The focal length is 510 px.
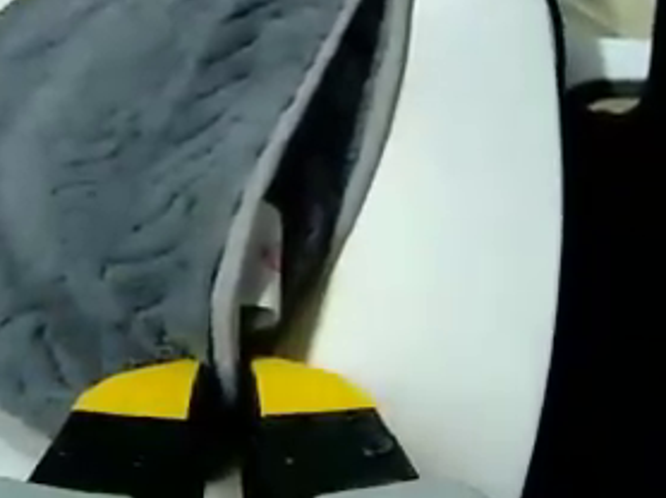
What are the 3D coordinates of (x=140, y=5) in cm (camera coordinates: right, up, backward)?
(-10.1, 12.9, -23.6)

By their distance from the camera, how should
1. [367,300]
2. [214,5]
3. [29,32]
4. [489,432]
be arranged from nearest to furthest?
[489,432]
[367,300]
[214,5]
[29,32]

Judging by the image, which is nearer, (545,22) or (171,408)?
(171,408)

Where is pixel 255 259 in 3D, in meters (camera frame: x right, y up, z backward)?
(-0.019, -0.003, -0.123)

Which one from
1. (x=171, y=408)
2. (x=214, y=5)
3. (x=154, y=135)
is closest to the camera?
(x=171, y=408)

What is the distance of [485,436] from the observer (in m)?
0.116

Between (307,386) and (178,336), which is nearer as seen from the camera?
(307,386)

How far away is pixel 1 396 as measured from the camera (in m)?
0.139

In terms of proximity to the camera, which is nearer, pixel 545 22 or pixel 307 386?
pixel 307 386

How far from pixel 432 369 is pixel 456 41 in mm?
130

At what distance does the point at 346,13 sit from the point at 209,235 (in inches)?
4.03

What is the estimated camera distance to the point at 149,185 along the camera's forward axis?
0.158 metres

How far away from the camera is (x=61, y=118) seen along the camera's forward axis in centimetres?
19.9

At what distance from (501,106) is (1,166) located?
0.214m

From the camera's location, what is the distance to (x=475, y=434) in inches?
4.59

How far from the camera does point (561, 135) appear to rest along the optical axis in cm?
15.7

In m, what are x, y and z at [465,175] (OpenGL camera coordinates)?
(0.043, 0.021, -0.157)

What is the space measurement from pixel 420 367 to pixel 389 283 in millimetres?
27

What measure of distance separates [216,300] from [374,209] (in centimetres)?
6.3

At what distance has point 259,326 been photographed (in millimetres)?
126

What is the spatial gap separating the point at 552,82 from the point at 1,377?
0.216m

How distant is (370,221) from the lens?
15.7 centimetres

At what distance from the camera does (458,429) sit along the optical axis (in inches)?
4.65
